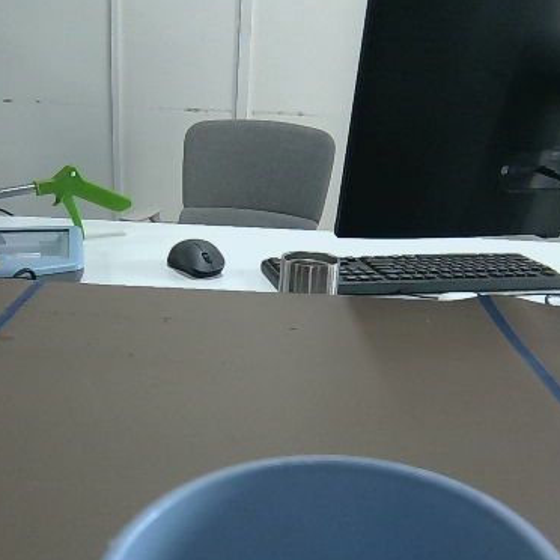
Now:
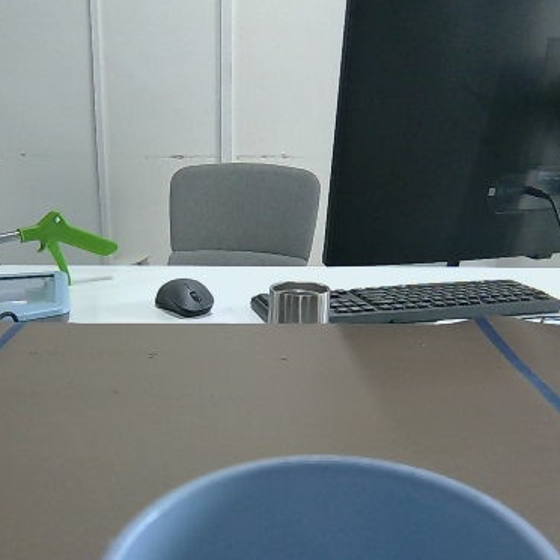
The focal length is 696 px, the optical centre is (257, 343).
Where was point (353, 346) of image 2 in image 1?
[359, 319]
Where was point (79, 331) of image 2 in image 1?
[96, 293]
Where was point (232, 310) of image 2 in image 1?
[243, 273]
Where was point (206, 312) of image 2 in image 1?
[218, 274]
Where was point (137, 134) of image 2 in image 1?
[153, 85]
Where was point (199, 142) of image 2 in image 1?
[215, 95]
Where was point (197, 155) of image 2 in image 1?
[213, 109]
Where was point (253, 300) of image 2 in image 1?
[264, 264]
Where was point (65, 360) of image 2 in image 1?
[83, 321]
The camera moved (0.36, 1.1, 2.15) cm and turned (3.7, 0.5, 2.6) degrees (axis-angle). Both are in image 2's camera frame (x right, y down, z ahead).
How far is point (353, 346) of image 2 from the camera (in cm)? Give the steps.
Match in image 1: (359, 319)
Lens distortion: small
With the camera's turn undone = (359, 319) rotated by (-3.7, -0.5, -2.6) degrees = (353, 359)
Disparity in y = 359 - 346 = 13 px
Pixels from centre = 359 - 343 = 16 px
Depth = (focal length · move down - pixels from centre · move ahead) / disparity = (696 · 1.1 - 16 · 2.15) / 13 = (765.6 - 34.4) / 13 = 731.2 / 13 = 56.2 cm
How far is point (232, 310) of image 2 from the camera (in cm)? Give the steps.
Match in image 1: (243, 273)
Lens distortion: small
With the camera's turn undone = (243, 273) rotated by (-3.7, -0.5, -2.6) degrees = (235, 319)
Disparity in y = 319 - 310 = 9 px, too small to triangulate
Depth ≈ 100.4 cm
